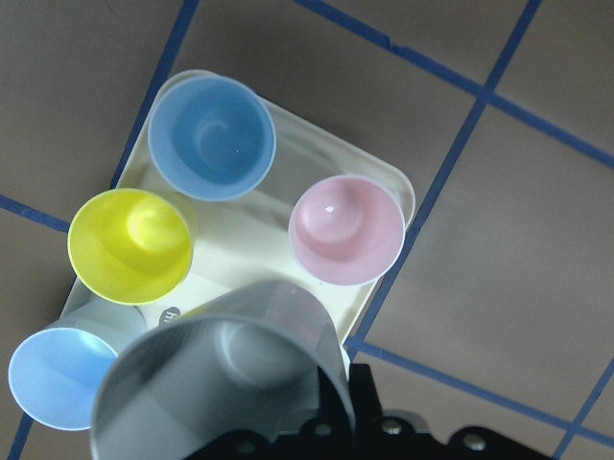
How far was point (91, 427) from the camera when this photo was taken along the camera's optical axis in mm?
141

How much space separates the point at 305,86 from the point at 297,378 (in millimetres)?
221

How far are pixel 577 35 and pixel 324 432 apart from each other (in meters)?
0.381

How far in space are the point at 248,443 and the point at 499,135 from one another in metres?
0.335

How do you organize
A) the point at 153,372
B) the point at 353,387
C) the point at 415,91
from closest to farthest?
the point at 353,387 < the point at 153,372 < the point at 415,91

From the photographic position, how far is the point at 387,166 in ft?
1.175

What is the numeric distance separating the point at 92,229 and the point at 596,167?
0.398 m

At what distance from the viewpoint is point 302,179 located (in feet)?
1.154

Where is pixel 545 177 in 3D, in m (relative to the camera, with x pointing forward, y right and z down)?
(0.374, 0.198, -0.046)

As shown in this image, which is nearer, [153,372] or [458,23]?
[153,372]

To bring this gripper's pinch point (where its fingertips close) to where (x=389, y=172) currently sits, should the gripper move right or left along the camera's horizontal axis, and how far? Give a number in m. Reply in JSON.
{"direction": "right", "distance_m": 0.052}

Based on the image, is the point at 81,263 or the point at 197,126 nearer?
the point at 81,263

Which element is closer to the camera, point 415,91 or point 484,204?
point 415,91

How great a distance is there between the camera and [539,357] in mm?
408

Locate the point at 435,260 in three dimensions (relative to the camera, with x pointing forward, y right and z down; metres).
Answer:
(0.381, 0.107, 0.024)

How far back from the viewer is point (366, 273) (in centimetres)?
30.6

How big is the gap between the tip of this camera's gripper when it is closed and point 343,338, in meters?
0.229

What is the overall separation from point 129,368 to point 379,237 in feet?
0.673

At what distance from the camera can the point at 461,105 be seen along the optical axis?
0.357 meters

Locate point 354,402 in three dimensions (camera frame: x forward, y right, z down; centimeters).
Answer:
(13.0, 1.3, 5.0)

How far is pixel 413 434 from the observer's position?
0.111 metres

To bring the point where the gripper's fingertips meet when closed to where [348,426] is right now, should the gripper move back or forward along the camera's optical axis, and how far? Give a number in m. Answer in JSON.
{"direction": "back", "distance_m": 0.045}

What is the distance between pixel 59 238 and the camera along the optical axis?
352mm

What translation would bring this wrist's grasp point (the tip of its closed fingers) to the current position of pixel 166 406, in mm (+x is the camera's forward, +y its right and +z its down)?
(19, -70, 13)

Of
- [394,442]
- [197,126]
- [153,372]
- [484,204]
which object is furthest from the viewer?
[484,204]

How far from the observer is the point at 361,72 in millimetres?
346

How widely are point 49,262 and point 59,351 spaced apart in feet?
0.260
